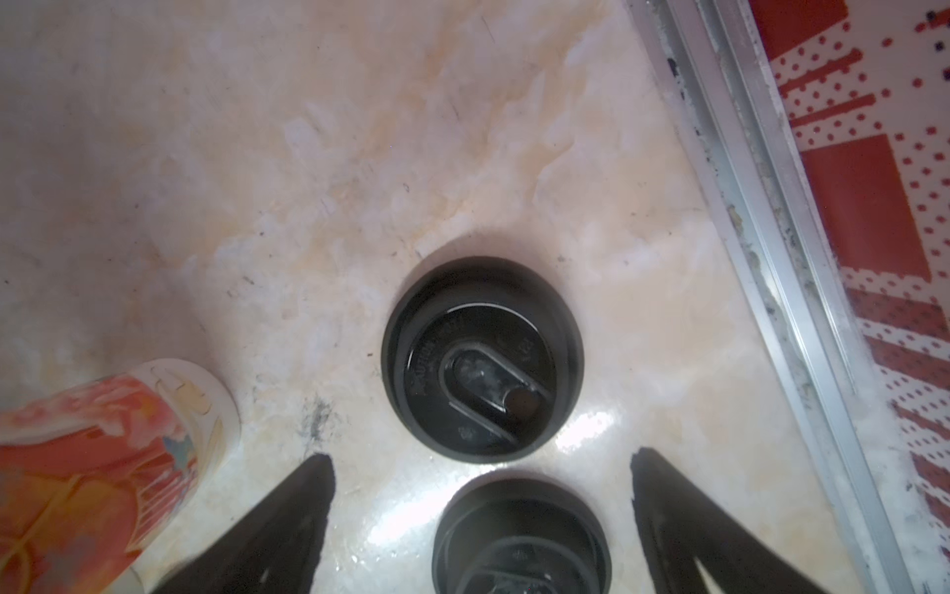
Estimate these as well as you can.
Distance, please: fingertips to the black plastic lid @ column 483, row 353. Give it in centimeters. Answer in JSON.
Answer:
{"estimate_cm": 5}
